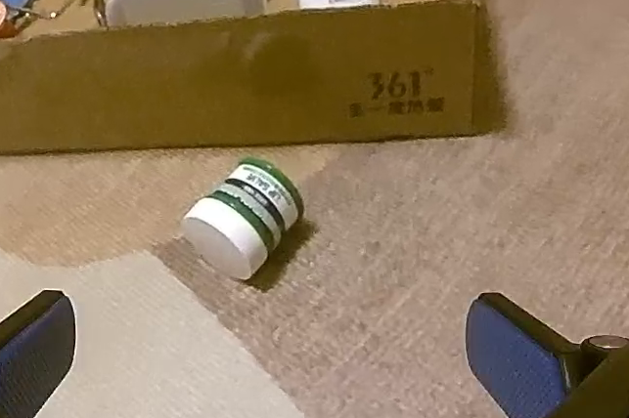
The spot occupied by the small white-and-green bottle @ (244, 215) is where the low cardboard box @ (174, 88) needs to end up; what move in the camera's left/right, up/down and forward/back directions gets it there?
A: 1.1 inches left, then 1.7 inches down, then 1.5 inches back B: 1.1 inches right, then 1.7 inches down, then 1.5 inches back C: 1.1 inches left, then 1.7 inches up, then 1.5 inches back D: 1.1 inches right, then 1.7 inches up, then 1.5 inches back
B: 1.1 inches right, then 1.7 inches down, then 1.5 inches back
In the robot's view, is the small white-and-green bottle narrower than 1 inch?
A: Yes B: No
B: No
